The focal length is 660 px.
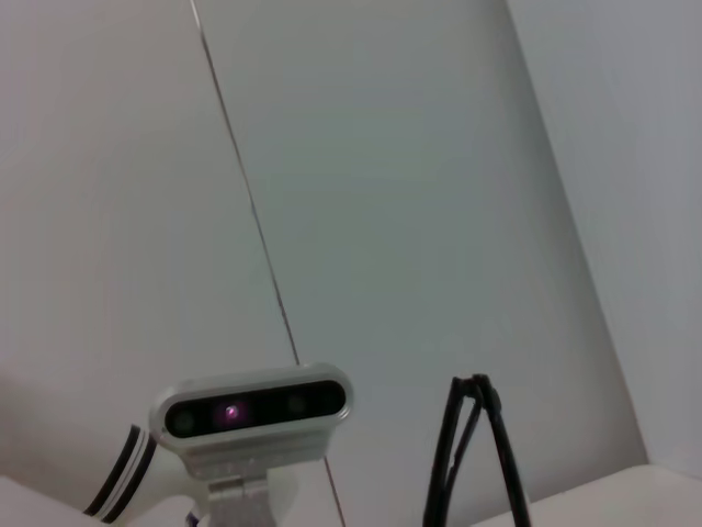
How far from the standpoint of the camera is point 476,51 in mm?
831

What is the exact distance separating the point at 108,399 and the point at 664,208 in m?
0.62

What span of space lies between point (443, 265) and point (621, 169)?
0.23 meters

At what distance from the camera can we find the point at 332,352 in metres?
0.78

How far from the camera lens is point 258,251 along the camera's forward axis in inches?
30.01

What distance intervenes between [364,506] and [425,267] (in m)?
0.29

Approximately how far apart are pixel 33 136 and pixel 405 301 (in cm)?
44.8

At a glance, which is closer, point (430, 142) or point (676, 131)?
point (676, 131)

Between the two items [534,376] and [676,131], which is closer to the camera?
[676,131]

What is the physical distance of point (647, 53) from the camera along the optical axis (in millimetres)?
639

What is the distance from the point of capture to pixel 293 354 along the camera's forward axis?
76.7cm

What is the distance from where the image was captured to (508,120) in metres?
0.84

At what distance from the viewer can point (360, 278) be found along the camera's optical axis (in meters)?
0.79

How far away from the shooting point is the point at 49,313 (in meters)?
0.71

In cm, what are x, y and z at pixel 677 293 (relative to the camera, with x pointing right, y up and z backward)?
(33.7, -3.0, -70.9)

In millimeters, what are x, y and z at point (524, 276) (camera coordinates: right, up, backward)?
(209, -14, -835)

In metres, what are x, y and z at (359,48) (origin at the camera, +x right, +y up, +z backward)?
(0.001, 0.258, -0.795)

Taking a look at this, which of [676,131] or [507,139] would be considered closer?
[676,131]

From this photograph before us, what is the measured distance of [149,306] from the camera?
2.410ft

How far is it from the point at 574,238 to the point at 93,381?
596 mm

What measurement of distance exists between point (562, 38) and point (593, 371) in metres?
0.41
